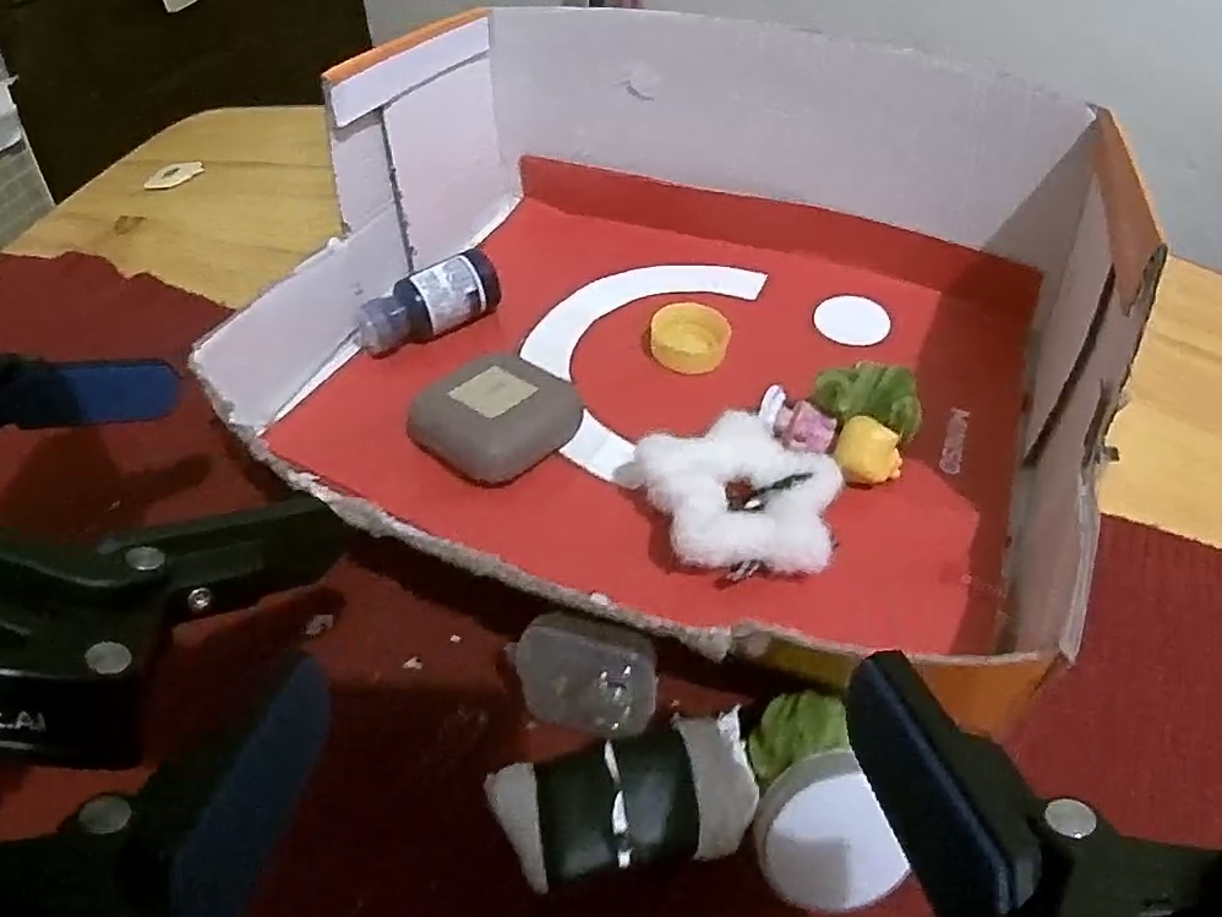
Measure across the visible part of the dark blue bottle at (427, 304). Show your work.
Real size ≈ 6.1 cm
Endpoints: (356, 335), (496, 274)
Apparent size = √((496 − 356)² + (335 − 274)²) = 153 px
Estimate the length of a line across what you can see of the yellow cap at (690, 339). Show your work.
Real size ≈ 3.1 cm
Endpoints: (646, 328), (726, 348)
Apparent size = √((726 − 646)² + (348 − 328)²) = 82 px
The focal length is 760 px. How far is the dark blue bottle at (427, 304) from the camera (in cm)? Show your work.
Depth = focal length × real size ÷ apparent size = 760 × 6.1 ÷ 153 = 30.3 cm
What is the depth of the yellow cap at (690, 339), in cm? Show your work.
Depth = focal length × real size ÷ apparent size = 760 × 3.1 ÷ 82 = 28.7 cm
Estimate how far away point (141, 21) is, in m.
0.948
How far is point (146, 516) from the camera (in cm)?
25.6
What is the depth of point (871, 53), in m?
0.250
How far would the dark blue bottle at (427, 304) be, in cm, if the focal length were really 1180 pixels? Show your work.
Depth = focal length × real size ÷ apparent size = 1180 × 6.1 ÷ 153 = 47.0 cm
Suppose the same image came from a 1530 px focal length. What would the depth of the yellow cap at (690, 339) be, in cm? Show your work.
Depth = focal length × real size ÷ apparent size = 1530 × 3.1 ÷ 82 = 57.8 cm
